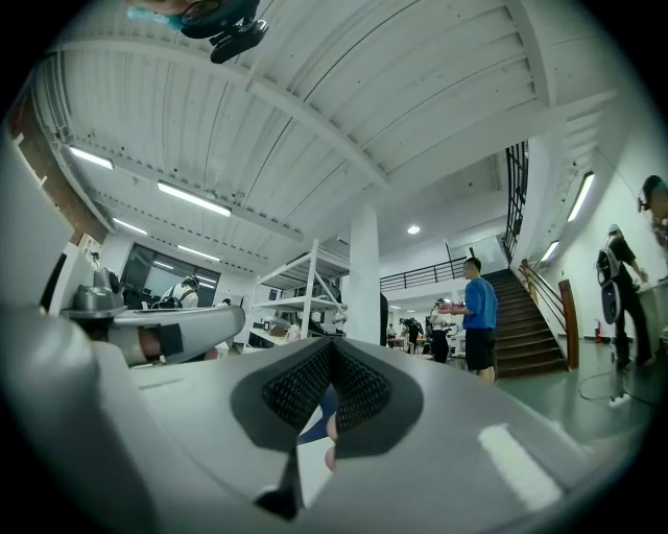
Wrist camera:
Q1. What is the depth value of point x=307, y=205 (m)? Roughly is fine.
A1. 2.4 metres

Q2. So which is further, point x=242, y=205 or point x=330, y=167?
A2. point x=242, y=205

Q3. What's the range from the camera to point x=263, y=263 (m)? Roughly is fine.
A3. 4.7 metres

